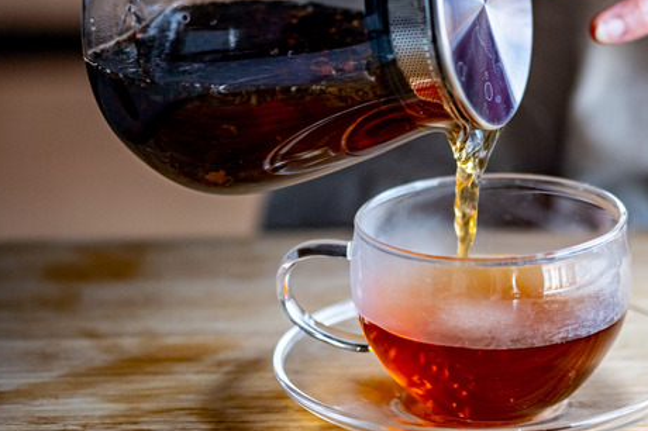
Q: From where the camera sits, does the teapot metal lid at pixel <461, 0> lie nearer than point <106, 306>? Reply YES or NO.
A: YES.
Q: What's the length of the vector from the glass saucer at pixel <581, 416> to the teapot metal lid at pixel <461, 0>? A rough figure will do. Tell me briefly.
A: It's about 15 cm.
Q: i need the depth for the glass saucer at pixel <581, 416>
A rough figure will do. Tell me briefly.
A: I'd say 59 cm.
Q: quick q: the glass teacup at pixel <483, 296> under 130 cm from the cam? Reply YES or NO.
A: YES.
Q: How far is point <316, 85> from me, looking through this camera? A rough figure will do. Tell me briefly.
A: Its depth is about 55 cm.
